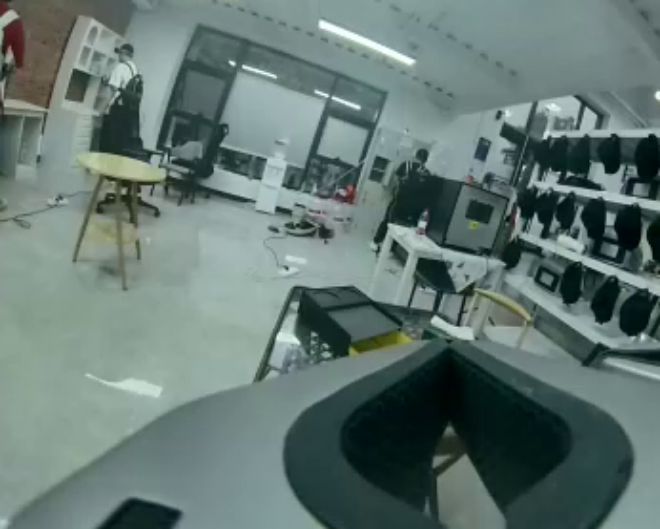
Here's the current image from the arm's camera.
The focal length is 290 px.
Check: the point at (485, 262) nearer than 0.8m to camera?
No.
Could you check which is nearer to the camera, the point at (508, 327) or the point at (220, 211)?
The point at (508, 327).
Which is nearer to us in this shot, the point at (586, 226) or the point at (447, 302)?
The point at (586, 226).
